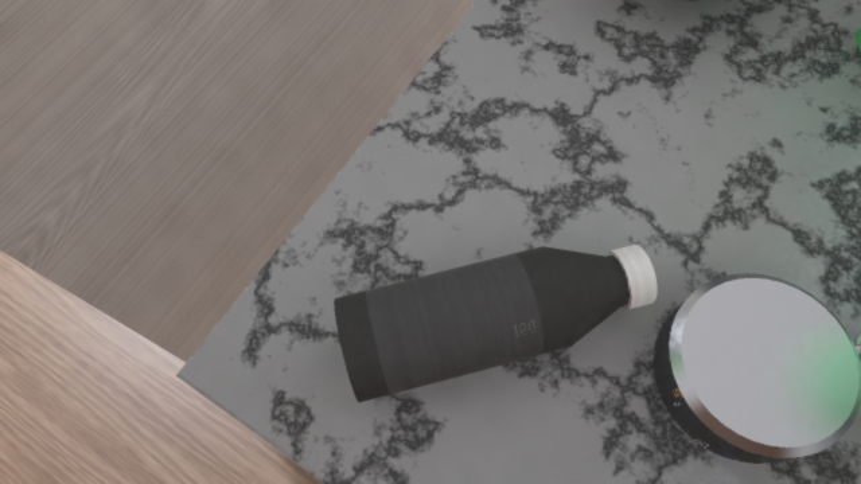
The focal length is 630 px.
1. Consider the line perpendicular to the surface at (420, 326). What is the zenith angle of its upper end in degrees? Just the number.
11
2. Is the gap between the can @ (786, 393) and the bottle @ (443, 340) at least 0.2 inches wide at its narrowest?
Yes
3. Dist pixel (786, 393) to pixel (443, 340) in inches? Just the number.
6.0
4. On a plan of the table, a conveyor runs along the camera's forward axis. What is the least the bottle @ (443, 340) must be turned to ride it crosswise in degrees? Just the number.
14
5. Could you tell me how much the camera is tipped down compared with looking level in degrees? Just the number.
66
